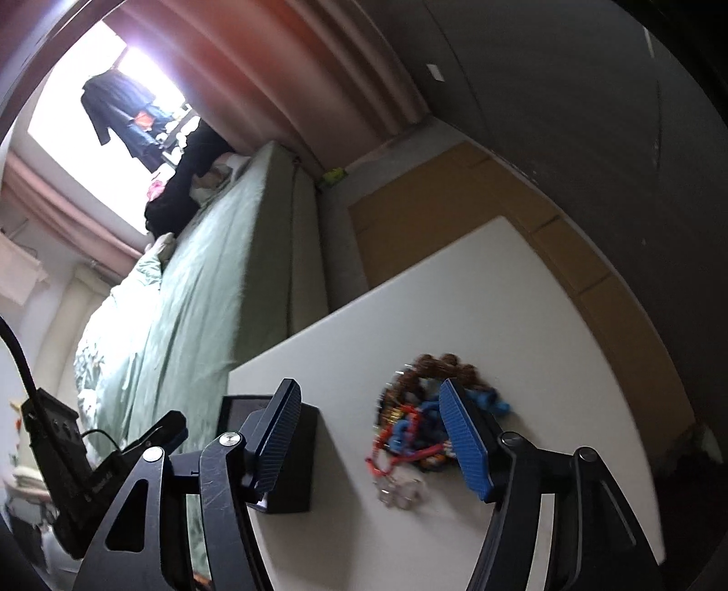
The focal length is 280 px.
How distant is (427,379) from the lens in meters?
0.227

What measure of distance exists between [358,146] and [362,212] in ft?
1.650

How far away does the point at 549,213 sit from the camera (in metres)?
0.678

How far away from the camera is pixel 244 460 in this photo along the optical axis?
7.0 cm

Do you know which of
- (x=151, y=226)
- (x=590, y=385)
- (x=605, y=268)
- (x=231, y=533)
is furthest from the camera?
(x=151, y=226)

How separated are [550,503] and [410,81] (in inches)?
64.74

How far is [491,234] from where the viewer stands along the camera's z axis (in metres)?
0.252

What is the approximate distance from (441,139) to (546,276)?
127.7cm

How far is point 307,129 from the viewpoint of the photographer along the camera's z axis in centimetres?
121.9

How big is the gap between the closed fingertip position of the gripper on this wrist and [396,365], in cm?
12.5

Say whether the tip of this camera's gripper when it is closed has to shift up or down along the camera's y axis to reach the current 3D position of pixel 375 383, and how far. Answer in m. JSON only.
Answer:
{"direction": "down", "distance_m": 0.029}

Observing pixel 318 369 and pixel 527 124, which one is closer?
pixel 318 369

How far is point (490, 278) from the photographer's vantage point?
23.5cm

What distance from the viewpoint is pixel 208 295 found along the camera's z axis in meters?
0.614

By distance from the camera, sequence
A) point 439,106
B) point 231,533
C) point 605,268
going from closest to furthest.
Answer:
point 231,533
point 605,268
point 439,106

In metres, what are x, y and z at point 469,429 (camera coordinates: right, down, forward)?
(0.033, 0.038, 0.081)

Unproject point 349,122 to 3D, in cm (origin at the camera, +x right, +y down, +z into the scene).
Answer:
(-9.9, -99.1, 121.5)

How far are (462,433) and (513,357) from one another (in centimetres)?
13.5

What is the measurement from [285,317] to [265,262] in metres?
0.157

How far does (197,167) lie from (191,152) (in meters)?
0.104

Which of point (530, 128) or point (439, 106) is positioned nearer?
point (530, 128)

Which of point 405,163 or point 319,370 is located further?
point 405,163

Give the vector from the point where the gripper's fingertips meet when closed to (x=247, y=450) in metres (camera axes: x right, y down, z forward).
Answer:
(-0.038, 0.006, -0.057)

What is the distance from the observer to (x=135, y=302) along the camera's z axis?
103.7cm

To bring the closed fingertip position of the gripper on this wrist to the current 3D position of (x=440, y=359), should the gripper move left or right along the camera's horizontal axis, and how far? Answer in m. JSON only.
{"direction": "right", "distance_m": 0.055}

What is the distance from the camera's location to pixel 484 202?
2.759 ft

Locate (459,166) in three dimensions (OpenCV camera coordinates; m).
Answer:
(0.373, -0.603, 0.993)
